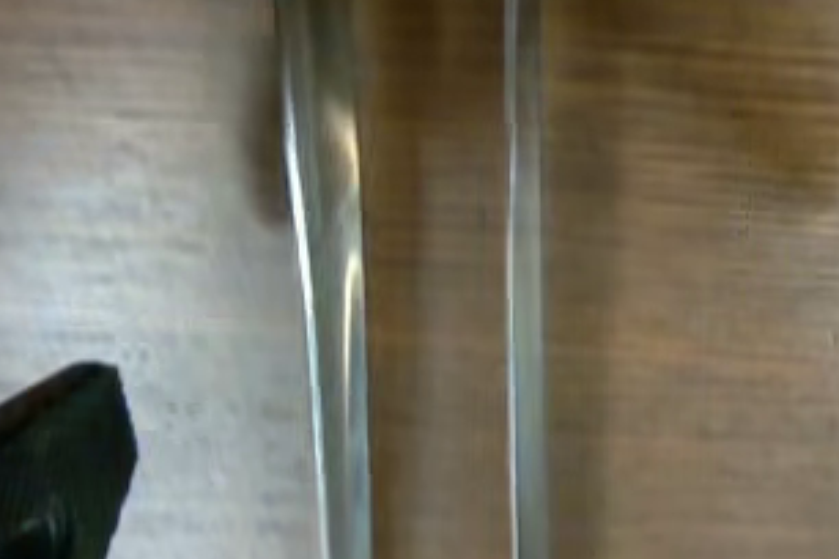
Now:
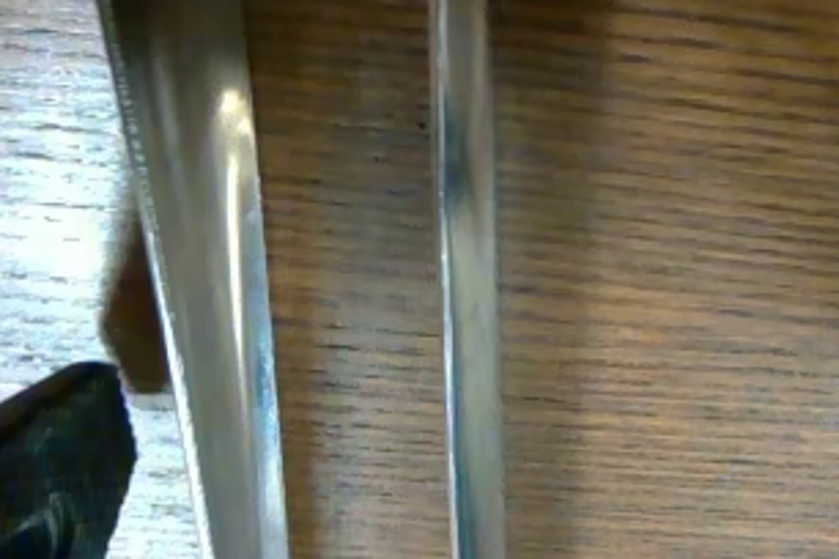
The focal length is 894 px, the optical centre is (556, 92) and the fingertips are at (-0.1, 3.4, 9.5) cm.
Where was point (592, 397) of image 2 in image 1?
[611, 423]
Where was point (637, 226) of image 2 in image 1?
[644, 289]
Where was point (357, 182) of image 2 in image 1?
[440, 258]
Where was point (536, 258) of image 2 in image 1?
[568, 315]
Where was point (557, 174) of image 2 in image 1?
[581, 250]
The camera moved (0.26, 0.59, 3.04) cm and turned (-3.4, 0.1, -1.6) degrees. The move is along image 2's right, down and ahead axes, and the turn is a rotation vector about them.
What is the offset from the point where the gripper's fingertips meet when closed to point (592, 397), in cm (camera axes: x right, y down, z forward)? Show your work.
Match in image 1: (611, 423)
Lens distortion: small
Corrected for the turn = (611, 423) rotated by (3.4, -0.1, 1.6) degrees = (600, 365)
Shift in y = 365 - 397 = -32 px
Pixels from centre = 365 - 92 = 273 px
Depth = (focal length * move down - pixels from centre * move ahead) / shift = (894 * 0.59 - 273 * 3.04) / (-32) = (527.46 - 829.92) / (-32) = -302.46 / (-32) = 9.5 cm
Right of the camera = (x - centre x) * depth / focal length = (592 - 556) * 9.5 / 894 = 0.4 cm
Down from the camera = (y - centre y) * depth / focal length = (397 - 92) * 9.5 / 894 = 3.2 cm
From the fingertips = (right, down, depth) - fingertips = (0.4, 3.2, 9.5) - (-0.1, 3.4, 9.5) = (0.5, -0.2, 0.0) cm
Would closing now pinch that exact spot? yes
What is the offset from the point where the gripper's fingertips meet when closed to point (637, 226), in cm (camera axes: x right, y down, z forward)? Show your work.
Match in image 1: (644, 289)
Lens distortion: small
Corrected for the turn = (644, 289) rotated by (3.4, -0.1, 1.6) degrees = (637, 236)
Shift in y = 236 - 226 = 10 px
Pixels from centre = 236 - 92 = 144 px
Depth = (focal length * move down - pixels from centre * move ahead) / shift = (894 * 0.59 - 144 * 3.04) / 10 = (527.46 - 437.76) / 10 = 89.7 / 10 = 9.0 cm
Right of the camera = (x - centre x) * depth / focal length = (637 - 556) * 9.0 / 894 = 0.8 cm
Down from the camera = (y - centre y) * depth / focal length = (226 - 92) * 9.0 / 894 = 1.3 cm
From the fingertips = (right, down, depth) - fingertips = (0.8, 1.3, 9.0) - (-0.1, 3.4, 9.5) = (0.9, -2.1, -0.5) cm
Would closing now pinch that exact spot? no
